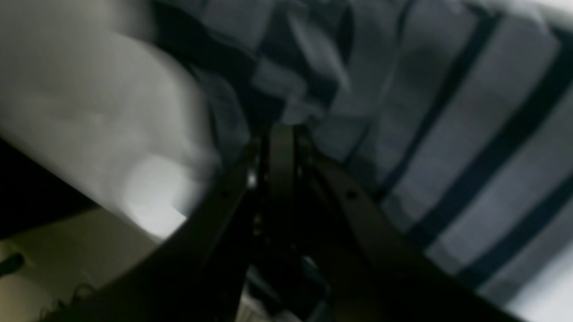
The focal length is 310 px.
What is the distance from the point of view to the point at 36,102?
0.328 m

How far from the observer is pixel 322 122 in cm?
18.6

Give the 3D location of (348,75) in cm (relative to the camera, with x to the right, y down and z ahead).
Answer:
(3.7, -5.0, 18.1)

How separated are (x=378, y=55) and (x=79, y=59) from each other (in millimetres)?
273

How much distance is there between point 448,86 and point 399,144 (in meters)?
0.037

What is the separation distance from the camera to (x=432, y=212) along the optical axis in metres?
0.169

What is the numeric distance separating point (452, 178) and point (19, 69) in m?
0.426

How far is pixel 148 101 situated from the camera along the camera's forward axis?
0.860ft

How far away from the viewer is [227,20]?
0.216 metres

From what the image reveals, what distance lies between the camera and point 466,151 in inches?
6.20

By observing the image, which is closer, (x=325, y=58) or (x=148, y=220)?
(x=325, y=58)

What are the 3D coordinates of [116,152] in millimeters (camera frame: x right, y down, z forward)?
(-162, -8, 292)

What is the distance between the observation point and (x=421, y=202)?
0.169 meters

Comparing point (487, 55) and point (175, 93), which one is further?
point (175, 93)

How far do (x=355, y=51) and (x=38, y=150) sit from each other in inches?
14.47

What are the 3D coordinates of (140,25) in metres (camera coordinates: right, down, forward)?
(-0.117, -0.109, 0.249)

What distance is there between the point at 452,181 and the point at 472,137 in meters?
0.025

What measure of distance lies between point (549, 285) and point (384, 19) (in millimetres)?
177

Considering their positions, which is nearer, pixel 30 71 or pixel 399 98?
pixel 399 98

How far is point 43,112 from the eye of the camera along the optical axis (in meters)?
0.326

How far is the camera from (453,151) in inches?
6.28
